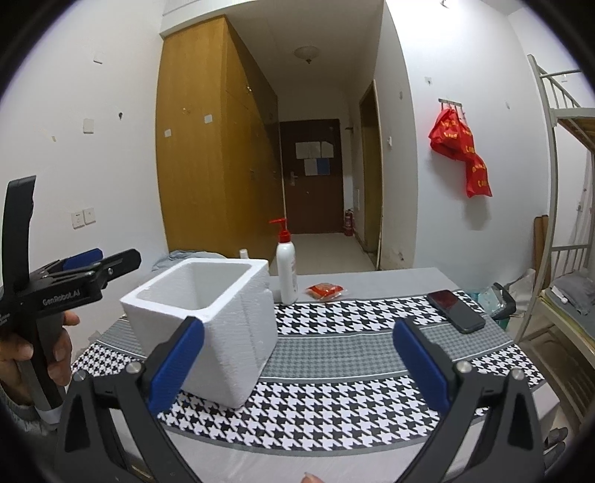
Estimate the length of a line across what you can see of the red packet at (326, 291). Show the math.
Real size ~ 9.3 cm
Edge pixels: (306, 291), (342, 291)
Size in the image = 342 - 306 = 36 px
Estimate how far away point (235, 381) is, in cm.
24.5
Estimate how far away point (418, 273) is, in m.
0.629
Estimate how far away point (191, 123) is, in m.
1.320
